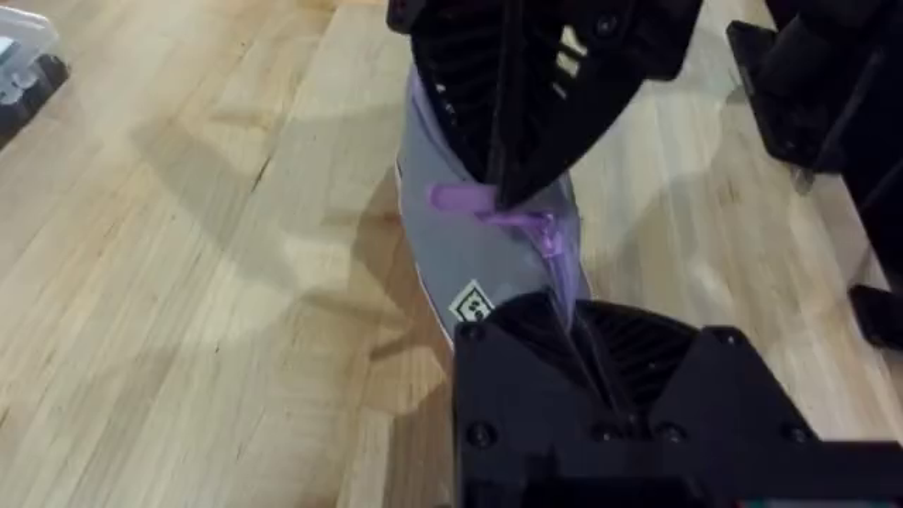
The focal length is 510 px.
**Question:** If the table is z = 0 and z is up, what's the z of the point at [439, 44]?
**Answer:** 16.1 centimetres

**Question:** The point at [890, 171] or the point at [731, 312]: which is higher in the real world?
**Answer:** the point at [890, 171]

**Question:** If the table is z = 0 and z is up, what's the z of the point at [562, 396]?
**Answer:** 15.6 centimetres

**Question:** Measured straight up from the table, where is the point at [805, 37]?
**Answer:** 5.9 centimetres

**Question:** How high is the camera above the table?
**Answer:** 25.6 centimetres

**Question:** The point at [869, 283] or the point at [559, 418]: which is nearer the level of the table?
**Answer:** the point at [869, 283]

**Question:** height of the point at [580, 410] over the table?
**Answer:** 15.9 centimetres

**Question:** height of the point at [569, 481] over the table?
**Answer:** 17.1 centimetres

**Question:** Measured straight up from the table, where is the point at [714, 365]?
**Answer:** 16.0 centimetres

